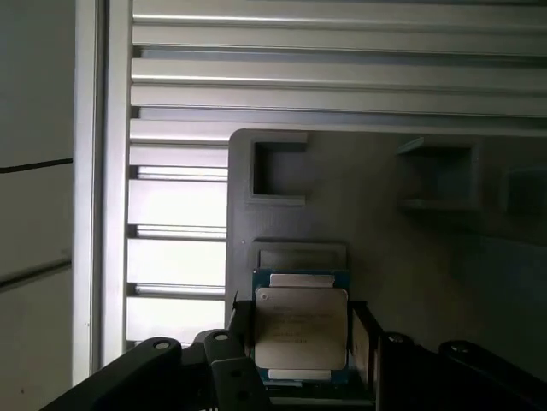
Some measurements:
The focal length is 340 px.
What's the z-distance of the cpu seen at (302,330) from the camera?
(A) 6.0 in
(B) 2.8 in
A

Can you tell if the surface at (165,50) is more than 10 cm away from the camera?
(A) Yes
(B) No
A

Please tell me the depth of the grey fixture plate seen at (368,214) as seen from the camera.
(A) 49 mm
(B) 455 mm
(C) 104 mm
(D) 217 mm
D

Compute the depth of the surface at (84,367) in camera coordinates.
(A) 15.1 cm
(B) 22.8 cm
B

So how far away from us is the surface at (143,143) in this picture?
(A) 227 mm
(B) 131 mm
A

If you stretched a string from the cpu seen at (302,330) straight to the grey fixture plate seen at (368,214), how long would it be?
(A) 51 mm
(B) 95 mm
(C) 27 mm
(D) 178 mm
B

